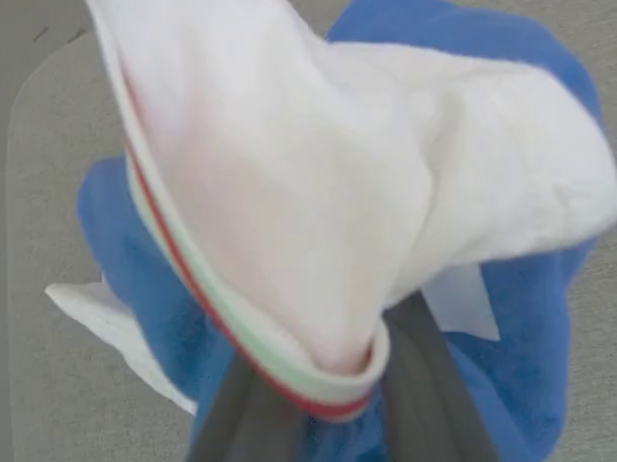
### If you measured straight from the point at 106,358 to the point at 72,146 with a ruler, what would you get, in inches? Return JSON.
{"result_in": 6.2}

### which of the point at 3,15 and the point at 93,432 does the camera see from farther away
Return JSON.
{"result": "point at 3,15"}

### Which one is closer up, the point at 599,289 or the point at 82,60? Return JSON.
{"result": "point at 599,289"}

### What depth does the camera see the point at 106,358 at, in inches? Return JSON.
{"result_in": 12.8}

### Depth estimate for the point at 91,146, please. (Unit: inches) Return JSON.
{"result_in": 14.0}

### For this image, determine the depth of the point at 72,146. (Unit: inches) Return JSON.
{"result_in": 14.3}

